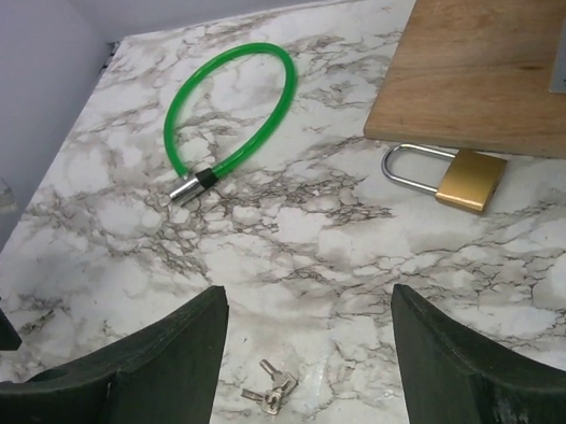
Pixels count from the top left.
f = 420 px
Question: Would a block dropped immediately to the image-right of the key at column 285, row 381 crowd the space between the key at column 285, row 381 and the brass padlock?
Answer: yes

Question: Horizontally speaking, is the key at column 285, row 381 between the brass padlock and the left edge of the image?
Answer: yes

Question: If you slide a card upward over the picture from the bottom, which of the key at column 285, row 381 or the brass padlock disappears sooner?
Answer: the key

